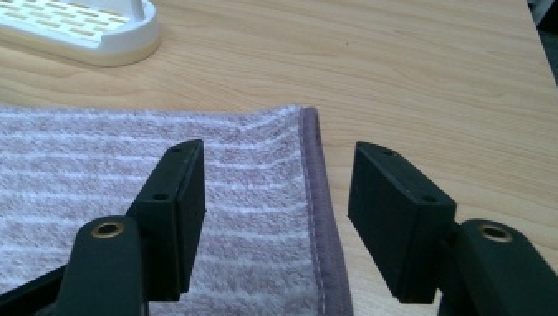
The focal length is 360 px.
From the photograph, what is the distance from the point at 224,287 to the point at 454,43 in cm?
28.4

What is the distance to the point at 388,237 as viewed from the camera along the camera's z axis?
3.30 inches

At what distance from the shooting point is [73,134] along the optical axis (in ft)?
0.663

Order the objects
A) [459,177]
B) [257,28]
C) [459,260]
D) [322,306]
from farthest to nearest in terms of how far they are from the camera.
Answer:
[257,28], [459,177], [322,306], [459,260]

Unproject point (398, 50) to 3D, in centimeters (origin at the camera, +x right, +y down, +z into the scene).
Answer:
(9.7, -8.8, 30.2)

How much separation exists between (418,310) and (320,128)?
0.375 ft

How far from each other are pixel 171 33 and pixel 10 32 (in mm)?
120

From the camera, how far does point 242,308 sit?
0.146 metres

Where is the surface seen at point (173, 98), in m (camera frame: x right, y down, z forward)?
(-0.071, -0.040, 0.235)

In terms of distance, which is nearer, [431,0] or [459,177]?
[459,177]

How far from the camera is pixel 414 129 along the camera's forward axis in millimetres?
235

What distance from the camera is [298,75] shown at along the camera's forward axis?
26.5 cm

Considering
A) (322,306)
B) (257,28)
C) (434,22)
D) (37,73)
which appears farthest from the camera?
(434,22)

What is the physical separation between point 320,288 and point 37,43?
263 millimetres

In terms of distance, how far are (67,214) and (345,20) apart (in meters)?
0.277

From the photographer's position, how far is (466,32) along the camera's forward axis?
33.5cm

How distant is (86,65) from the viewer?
250 millimetres

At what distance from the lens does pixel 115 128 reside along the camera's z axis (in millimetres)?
209

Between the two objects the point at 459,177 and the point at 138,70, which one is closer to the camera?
the point at 459,177

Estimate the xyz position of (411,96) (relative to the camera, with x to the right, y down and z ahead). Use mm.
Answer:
(92, -43, 259)

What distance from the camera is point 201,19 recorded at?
312 mm

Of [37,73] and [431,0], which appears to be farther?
[431,0]

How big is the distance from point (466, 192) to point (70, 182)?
0.212 metres
